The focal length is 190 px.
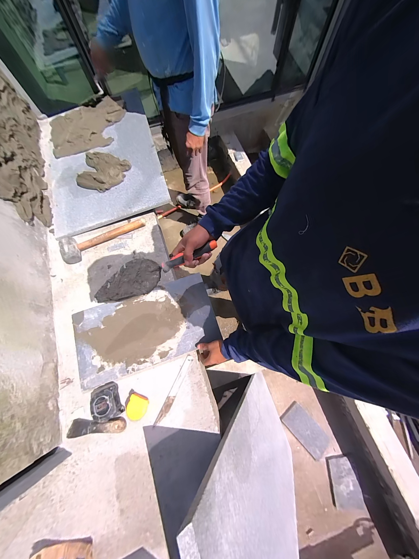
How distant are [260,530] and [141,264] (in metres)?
0.78

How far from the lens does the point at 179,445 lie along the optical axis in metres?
0.54

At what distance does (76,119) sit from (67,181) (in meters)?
0.32

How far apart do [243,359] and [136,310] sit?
391 millimetres

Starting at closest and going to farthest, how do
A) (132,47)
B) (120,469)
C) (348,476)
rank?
(120,469), (348,476), (132,47)

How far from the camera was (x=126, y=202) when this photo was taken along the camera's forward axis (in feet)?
2.45

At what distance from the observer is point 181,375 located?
600 millimetres

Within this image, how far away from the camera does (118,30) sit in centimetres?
74.6

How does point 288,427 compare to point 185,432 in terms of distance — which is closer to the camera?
point 185,432

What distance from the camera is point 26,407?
0.49 metres

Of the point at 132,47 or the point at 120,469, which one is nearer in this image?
the point at 120,469

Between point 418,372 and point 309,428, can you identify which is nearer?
point 418,372

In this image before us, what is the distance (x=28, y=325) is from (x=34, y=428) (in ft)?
0.91

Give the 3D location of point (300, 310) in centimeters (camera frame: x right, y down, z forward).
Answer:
(14.7, 5.1, 30.1)

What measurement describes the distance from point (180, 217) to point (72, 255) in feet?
3.39

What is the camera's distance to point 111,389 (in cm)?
56.6

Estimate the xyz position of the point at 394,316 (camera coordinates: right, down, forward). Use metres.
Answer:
(0.164, 0.032, 0.164)

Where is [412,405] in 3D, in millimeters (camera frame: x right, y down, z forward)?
(210, 130, 193)

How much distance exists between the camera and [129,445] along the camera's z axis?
21.71 inches

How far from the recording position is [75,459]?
545 mm

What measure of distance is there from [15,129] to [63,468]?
1198mm

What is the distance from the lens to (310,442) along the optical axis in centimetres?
106.2

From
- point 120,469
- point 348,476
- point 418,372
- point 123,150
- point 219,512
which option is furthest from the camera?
point 348,476
